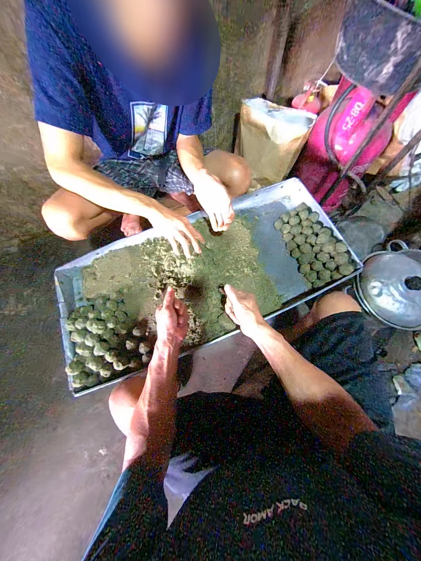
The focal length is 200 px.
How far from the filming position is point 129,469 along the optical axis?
0.33m

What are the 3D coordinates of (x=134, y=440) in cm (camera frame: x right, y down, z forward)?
(-13.7, 29.1, 36.8)

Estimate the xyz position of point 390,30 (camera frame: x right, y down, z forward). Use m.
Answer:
(0.431, -0.599, 0.486)

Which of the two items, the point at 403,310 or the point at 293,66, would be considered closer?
the point at 403,310

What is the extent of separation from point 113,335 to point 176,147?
1.988 feet

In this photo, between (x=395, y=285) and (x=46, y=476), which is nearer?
(x=395, y=285)

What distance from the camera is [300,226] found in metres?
0.61

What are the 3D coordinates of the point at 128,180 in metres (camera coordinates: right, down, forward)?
(-0.281, -0.340, 0.692)

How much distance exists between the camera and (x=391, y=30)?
48.4cm

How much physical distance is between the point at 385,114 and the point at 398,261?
1.412 ft

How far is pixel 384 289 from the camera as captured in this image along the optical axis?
2.057 feet

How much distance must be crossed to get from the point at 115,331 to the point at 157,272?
19.4 centimetres

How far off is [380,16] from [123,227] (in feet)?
3.12

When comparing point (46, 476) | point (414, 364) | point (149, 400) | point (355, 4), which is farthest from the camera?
point (414, 364)

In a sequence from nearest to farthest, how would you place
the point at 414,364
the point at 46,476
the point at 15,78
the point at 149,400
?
the point at 149,400 < the point at 15,78 < the point at 46,476 < the point at 414,364

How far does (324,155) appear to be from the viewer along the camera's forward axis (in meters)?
0.85

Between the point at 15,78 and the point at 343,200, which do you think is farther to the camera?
the point at 343,200

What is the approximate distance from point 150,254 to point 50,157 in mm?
317

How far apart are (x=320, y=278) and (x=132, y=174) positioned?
2.251 feet

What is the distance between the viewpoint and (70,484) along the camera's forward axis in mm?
764

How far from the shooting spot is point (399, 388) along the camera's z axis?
31.90 inches

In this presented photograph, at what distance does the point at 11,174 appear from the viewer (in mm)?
743

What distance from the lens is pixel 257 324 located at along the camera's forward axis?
0.42 m
